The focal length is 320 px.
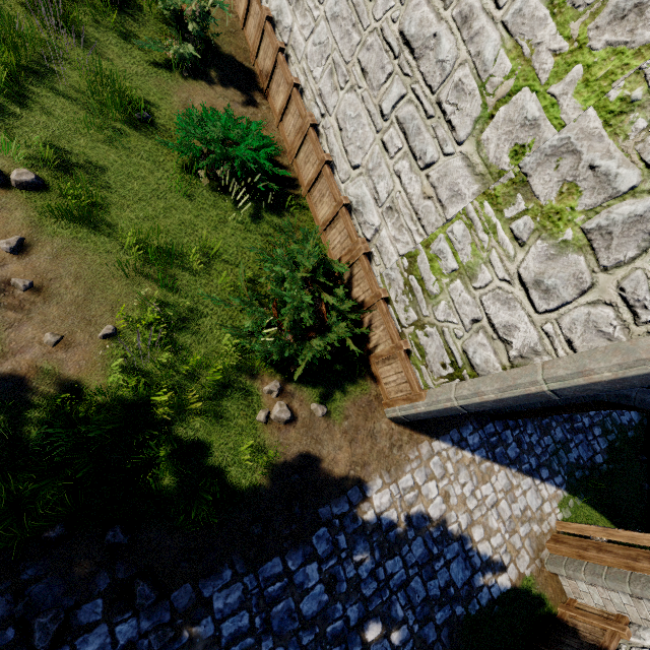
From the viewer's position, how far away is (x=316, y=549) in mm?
4988

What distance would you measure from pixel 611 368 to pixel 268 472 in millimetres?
4568

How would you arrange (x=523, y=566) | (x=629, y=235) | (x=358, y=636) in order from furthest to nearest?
1. (x=523, y=566)
2. (x=358, y=636)
3. (x=629, y=235)

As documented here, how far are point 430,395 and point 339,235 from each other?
11.7 ft

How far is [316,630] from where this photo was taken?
4.62 m

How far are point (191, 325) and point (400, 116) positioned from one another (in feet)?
15.4

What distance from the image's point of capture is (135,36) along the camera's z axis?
677cm

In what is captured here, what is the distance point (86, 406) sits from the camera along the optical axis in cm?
410

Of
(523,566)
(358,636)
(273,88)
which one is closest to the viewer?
(358,636)

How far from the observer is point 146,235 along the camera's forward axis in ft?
17.3

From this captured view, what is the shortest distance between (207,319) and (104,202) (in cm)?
237

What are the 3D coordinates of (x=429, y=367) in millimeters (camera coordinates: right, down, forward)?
(1778, 720, 5551)

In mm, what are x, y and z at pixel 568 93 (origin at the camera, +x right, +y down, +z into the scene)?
(2508, -2383, 3352)

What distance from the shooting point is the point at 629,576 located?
580cm

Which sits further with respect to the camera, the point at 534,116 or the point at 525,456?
the point at 525,456

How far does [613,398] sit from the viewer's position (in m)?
5.36

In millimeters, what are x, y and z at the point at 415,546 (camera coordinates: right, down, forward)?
(1605, 3918, 5738)

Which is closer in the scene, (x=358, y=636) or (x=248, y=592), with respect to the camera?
(x=248, y=592)

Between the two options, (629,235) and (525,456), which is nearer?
(629,235)

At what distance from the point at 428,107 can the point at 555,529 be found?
9.07 meters

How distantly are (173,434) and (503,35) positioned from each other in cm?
653

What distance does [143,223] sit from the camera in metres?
5.52

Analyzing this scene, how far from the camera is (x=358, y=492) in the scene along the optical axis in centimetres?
561
